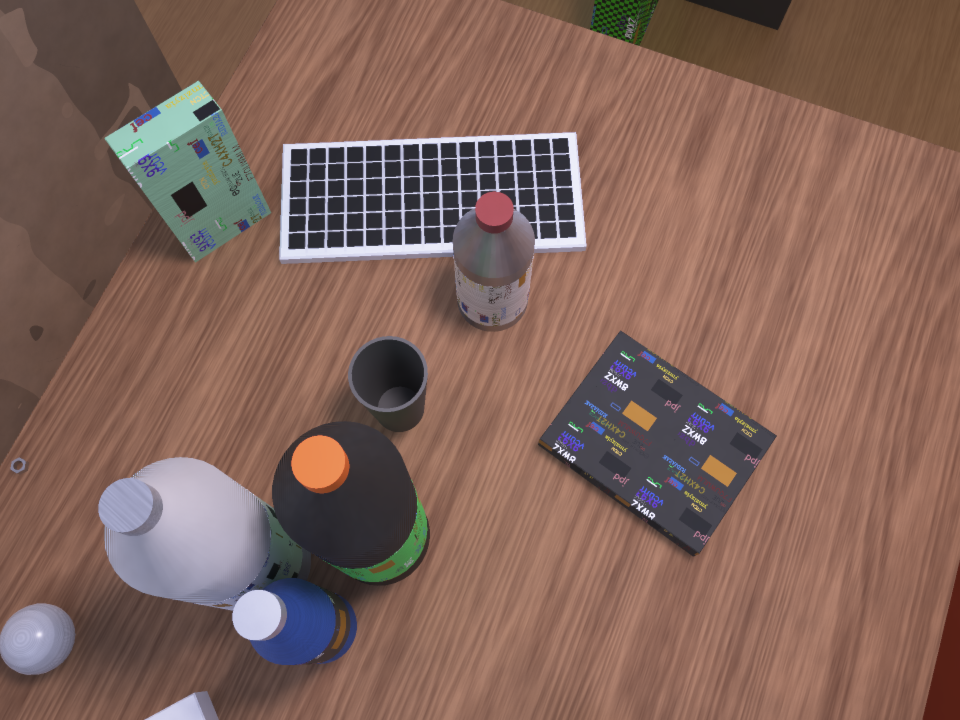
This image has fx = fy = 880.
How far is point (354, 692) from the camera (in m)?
0.745
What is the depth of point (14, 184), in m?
1.210
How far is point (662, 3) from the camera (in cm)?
196.3
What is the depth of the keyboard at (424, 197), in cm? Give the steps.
Actual size ≈ 30.0 cm
Edge pixels: (281, 204), (580, 191)
Apparent size = √((580 − 281)² + (204 − 191)²) = 299 px
Depth = focal length × actual size ÷ apparent size = 880 × 30.0 ÷ 299 = 88.3 cm
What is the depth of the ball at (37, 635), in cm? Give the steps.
Actual size ≈ 5.5 cm
Edge pixels: (37, 604), (37, 674)
Apparent size = 674 − 604 = 70 px
Depth = focal length × actual size ÷ apparent size = 880 × 5.5 ÷ 70 = 69.1 cm
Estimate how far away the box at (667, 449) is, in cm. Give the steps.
Actual size ≈ 16.8 cm
Edge pixels: (577, 388), (736, 496)
Apparent size = √((736 − 577)² + (496 − 388)²) = 192 px
Depth = focal length × actual size ÷ apparent size = 880 × 16.8 ÷ 192 = 77.0 cm
